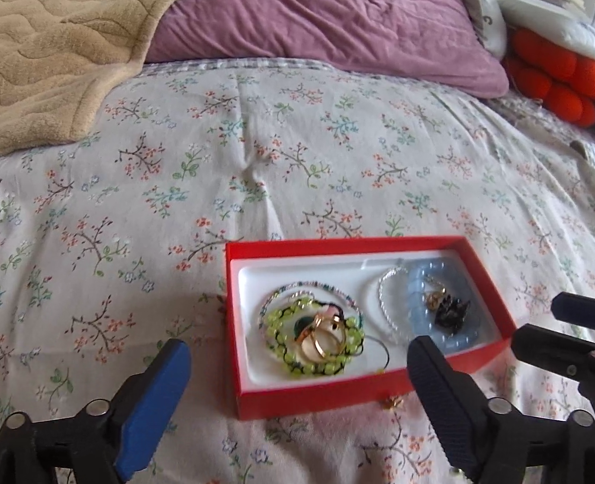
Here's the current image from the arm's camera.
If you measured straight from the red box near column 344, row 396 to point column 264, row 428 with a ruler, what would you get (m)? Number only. 0.055
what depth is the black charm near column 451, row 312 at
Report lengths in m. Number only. 0.189
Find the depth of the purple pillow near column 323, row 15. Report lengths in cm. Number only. 49.5
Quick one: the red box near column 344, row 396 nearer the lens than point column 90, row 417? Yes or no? No
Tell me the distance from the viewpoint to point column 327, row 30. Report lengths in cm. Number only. 50.4
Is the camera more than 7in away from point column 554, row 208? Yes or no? Yes
